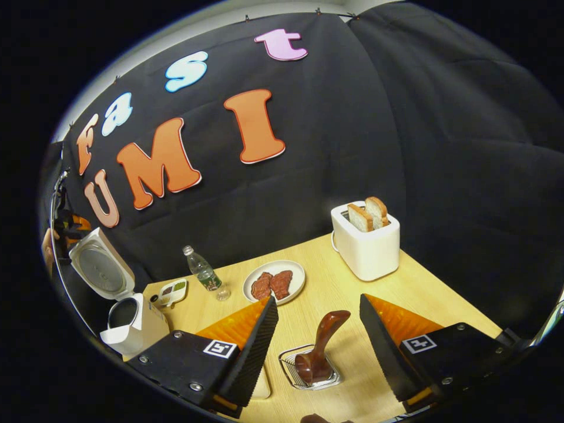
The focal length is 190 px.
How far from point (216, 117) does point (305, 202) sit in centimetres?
49.4

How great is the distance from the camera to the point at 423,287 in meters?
0.320

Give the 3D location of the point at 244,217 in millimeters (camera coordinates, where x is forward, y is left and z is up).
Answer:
(707, 142, -26)

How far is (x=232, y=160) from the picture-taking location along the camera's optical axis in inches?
24.64

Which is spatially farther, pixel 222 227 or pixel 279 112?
pixel 222 227

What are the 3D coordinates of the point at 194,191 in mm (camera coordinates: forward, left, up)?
(651, 332, 83)

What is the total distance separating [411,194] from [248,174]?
65.8 centimetres

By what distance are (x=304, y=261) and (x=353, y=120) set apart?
614mm

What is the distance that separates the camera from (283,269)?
588 millimetres

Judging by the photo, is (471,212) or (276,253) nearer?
(471,212)

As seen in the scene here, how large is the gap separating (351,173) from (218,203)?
0.521 m

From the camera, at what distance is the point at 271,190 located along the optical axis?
68.0 centimetres

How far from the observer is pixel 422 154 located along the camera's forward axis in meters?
0.519

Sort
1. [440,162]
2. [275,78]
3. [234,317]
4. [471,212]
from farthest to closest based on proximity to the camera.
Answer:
[275,78]
[440,162]
[471,212]
[234,317]

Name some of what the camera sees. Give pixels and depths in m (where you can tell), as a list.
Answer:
- toaster (366,241): 0.366 m
- rice cooker (121,311)
- water bottle (203,273)
- chopstick holder (322,384)
- wooden spoon (321,346)

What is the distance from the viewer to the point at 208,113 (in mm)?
548

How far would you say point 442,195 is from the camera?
0.490 m

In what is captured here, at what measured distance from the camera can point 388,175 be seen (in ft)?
2.275
